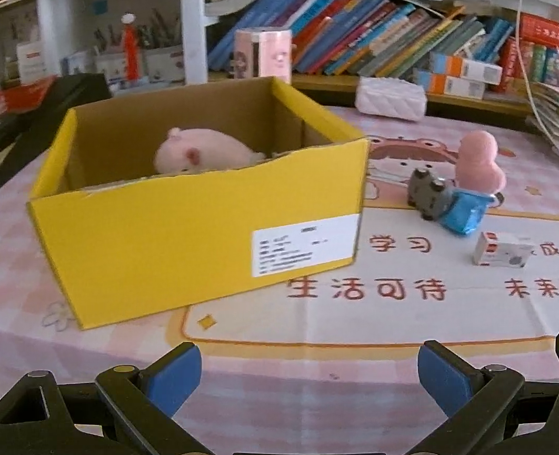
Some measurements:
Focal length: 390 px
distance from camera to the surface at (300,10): 0.696 m
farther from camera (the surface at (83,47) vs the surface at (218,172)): The surface at (83,47)
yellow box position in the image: (205,226)
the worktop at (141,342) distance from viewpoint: 0.266 m
